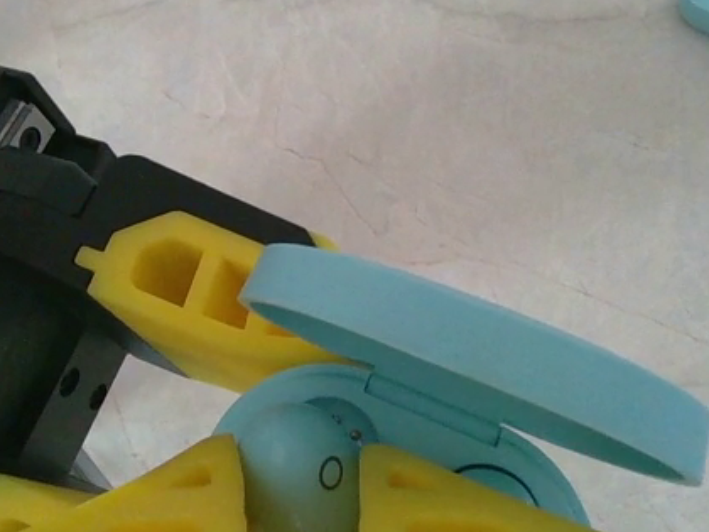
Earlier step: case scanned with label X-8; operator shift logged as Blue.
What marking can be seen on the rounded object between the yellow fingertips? It has a small dark oval outline on it.
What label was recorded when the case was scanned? The recorded label was X-8.
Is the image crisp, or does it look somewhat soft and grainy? The image looks somewhat soft and grainy.
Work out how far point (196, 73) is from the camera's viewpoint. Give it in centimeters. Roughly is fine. About 45 centimeters
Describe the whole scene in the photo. A black and yellow gripper holds a teal earbud at an open teal charging case. The case's lid is raised on its hinge. Everything is over a pale surface with faint, crack-like veins.
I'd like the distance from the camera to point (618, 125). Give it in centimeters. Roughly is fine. About 35 centimeters
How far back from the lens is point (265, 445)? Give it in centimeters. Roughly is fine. About 8 centimeters
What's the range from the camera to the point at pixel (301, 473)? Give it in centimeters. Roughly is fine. About 8 centimeters
